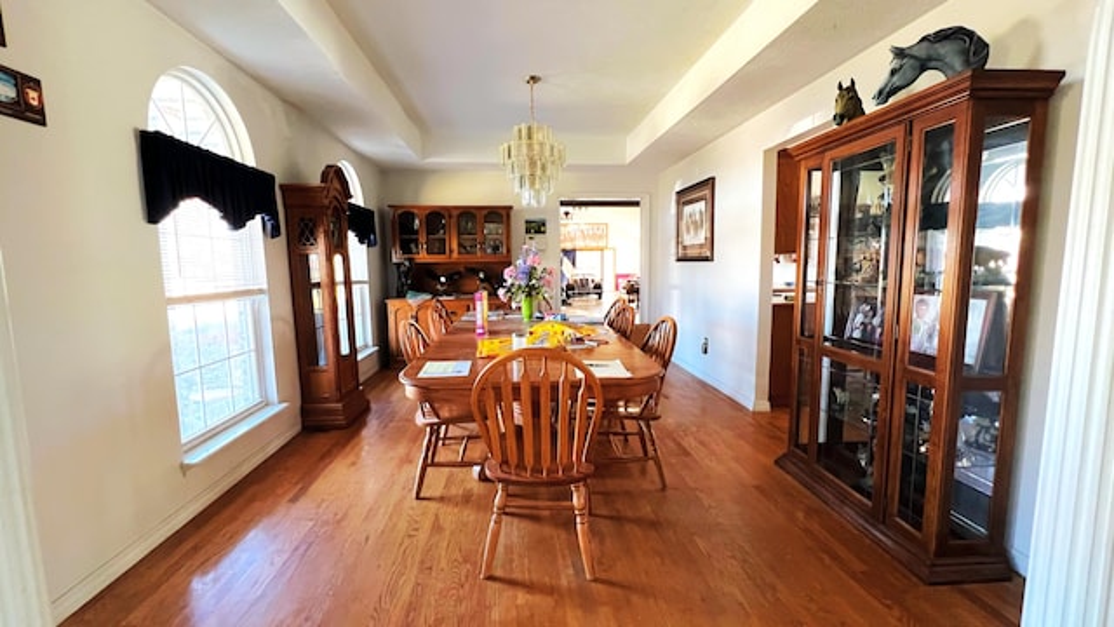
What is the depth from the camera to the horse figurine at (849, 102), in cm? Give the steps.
Edge pixels: (850, 78), (850, 121)
Physical size across the view ≈ 19.7 cm
Size in pixels = 121 - 78 = 43 px
Focal length ≈ 470 px
Depth = focal length * physical size / size in pixels = 470 * 19.7 / 43 = 215.3 cm
